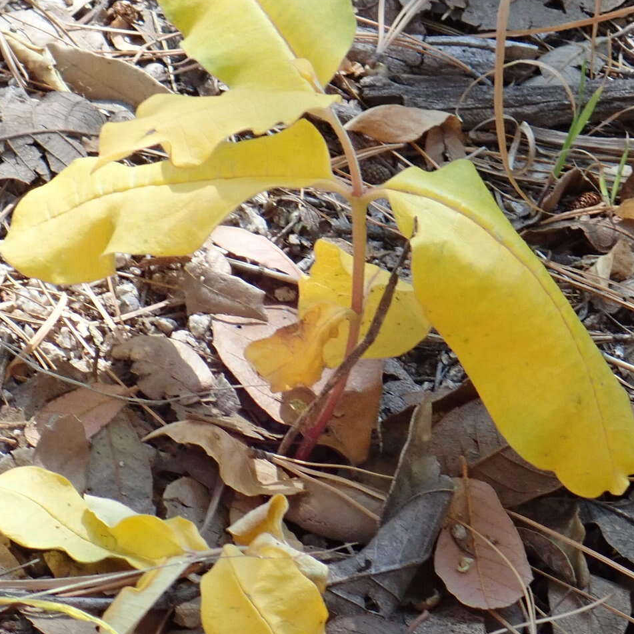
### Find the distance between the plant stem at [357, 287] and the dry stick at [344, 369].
1.7 centimeters.

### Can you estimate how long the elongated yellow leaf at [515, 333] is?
7.5 centimeters.

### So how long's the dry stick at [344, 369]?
5.1 centimeters.

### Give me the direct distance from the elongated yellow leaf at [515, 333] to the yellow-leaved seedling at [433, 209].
2.8 centimeters.

